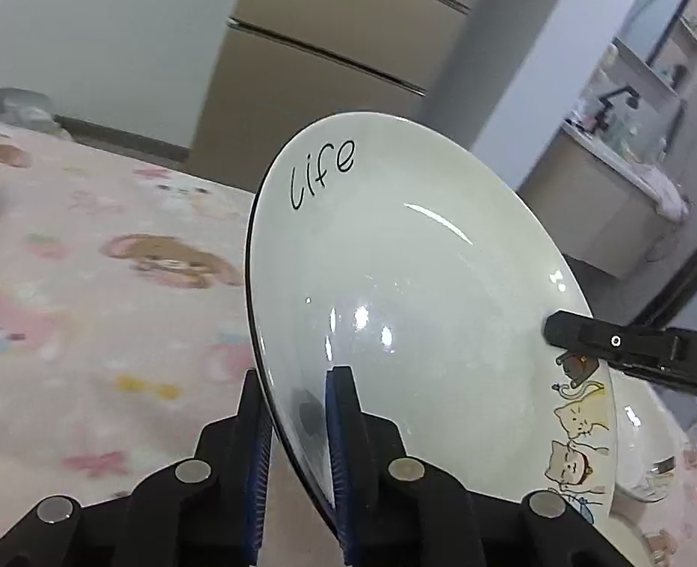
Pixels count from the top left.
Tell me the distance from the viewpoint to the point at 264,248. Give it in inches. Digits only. 5.3
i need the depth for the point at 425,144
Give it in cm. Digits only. 21.0
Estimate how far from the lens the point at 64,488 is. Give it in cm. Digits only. 17.0
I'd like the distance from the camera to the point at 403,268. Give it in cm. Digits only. 19.3
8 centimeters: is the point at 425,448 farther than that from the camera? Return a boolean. True
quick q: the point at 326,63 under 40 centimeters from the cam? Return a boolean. False
